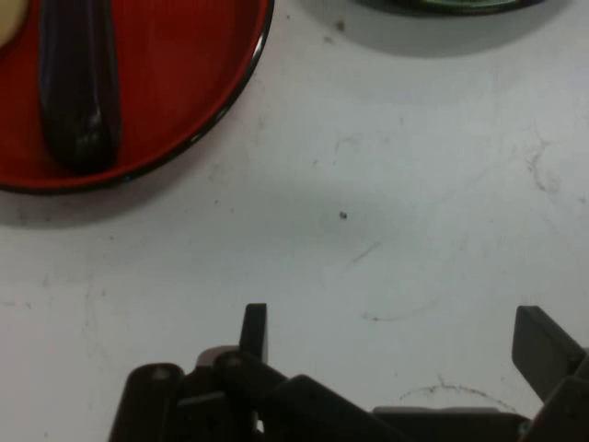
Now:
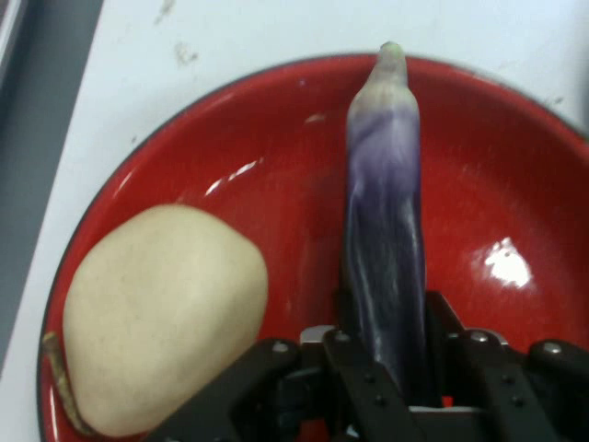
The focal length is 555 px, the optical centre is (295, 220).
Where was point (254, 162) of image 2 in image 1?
out of view
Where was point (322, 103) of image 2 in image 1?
out of view
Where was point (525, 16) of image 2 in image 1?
out of view
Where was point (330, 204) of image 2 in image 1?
out of view
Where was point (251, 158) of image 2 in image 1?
out of view
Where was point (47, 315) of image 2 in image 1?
out of view
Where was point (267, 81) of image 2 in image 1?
out of view
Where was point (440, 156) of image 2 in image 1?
out of view
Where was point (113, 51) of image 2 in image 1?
out of view
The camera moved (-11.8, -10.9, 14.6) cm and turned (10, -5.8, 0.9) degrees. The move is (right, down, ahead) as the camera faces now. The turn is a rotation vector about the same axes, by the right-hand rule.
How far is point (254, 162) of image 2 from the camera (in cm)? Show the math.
In image 1: out of view, so can't triangulate
Depth ≈ 27.3 cm
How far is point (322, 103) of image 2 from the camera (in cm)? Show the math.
In image 1: out of view, so can't triangulate
Depth ≈ 26.4 cm
